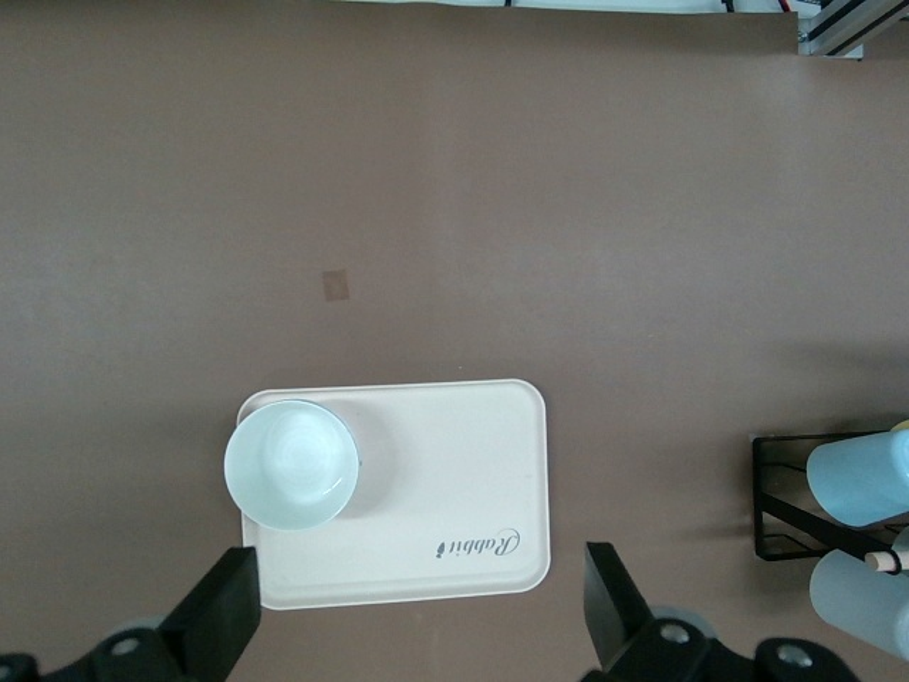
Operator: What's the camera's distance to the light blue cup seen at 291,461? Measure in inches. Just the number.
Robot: 21.0
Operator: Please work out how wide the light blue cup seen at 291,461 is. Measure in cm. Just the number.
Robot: 12.0
